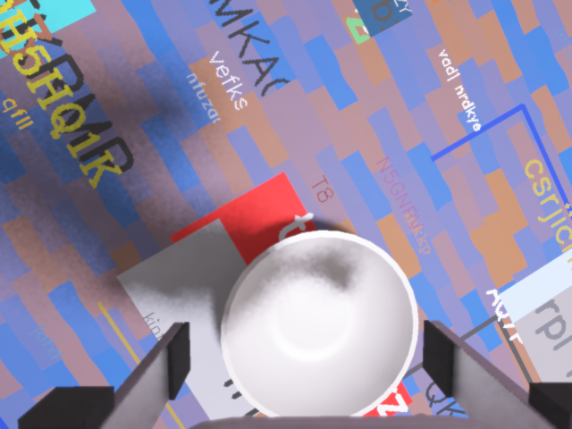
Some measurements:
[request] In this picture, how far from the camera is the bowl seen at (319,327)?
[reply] Roughly 18.8 centimeters.
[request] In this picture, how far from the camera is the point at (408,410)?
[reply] Roughly 20.2 centimeters.
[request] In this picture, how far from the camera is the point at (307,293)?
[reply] Roughly 18.5 centimeters.
